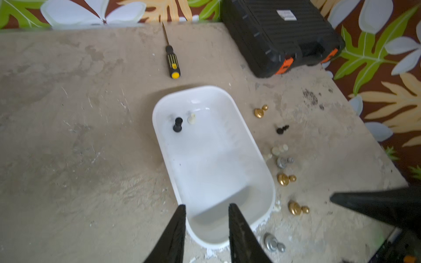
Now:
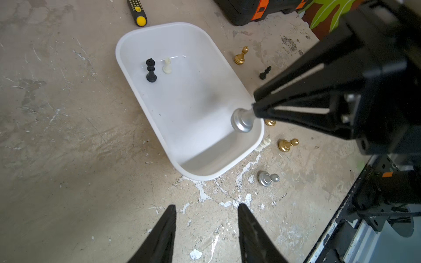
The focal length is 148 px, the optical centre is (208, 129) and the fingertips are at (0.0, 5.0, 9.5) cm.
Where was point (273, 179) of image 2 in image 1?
[279, 248]
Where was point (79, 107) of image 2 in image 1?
[115, 151]
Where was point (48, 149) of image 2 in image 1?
[86, 189]
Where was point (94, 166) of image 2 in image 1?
[119, 209]
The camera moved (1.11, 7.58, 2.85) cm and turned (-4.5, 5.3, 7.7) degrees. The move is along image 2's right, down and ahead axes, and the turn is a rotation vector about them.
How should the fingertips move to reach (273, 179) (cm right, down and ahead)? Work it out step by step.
Same point in image 1: (279, 248)
Lens distortion: small, but non-square pixels can throw off triangulation
Depth by eye ≈ 24.9 cm
Right of the camera ≈ 10.9 cm
Down from the camera ≈ 7.9 cm
From the fingertips = (right, down, depth) − fingertips = (10.9, 7.9, 24.9) − (0.0, 5.0, 9.5) = (10.9, 2.9, 15.4) cm
Would closing now pinch that exact spot? no
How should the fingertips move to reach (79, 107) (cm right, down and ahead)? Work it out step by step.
Same point in image 1: (115, 151)
Lens distortion: small
With the camera's turn undone = (115, 151) rotated by (4.5, -5.3, -7.7) degrees = (99, 154)
Shift in y = 154 − 107 = 47 px
Pixels from centre = 154 − 129 = 25 px
Depth = (focal length × move down − pixels from centre × move ahead) / shift = (148 × 7.58 − 25 × 2.85) / 47 = (1121.84 − 71.25) / 47 = 1050.59 / 47 = 22.4 cm
Right of the camera ≈ -19.7 cm
Down from the camera ≈ -3.1 cm
From the fingertips = (right, down, depth) − fingertips = (-19.7, -3.1, 22.4) − (0.0, 5.0, 9.5) = (-19.7, -8.1, 12.9) cm
Would closing now pinch that exact spot? no
